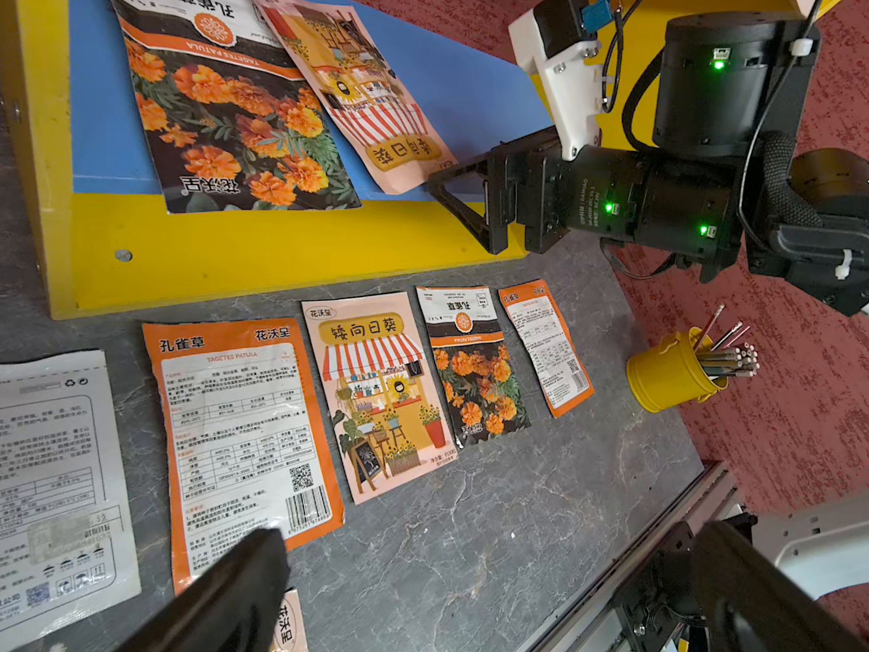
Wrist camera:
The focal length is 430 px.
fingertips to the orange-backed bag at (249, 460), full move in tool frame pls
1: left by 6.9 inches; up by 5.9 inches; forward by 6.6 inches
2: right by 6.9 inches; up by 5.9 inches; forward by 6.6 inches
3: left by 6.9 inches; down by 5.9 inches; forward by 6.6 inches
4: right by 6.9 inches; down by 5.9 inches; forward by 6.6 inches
3
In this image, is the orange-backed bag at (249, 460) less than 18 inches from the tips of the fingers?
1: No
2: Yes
2
